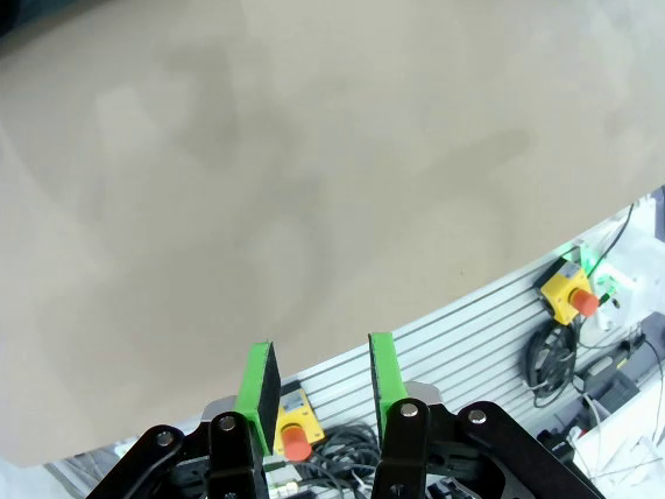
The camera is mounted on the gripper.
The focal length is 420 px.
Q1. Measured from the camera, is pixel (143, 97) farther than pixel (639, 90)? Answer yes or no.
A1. No.

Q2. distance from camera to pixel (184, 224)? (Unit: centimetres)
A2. It's roughly 33.4 cm from the lens.

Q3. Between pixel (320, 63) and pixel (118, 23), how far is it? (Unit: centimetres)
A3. My estimate is 16.6 cm.

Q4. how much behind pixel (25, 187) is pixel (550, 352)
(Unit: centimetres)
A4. by 41.1 cm

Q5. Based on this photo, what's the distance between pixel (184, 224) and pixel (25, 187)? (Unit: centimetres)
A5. approx 14.5 cm

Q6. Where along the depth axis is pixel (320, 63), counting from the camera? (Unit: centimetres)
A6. Its depth is about 31.8 cm.

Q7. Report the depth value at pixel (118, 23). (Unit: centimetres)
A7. Approximately 26.2 cm.

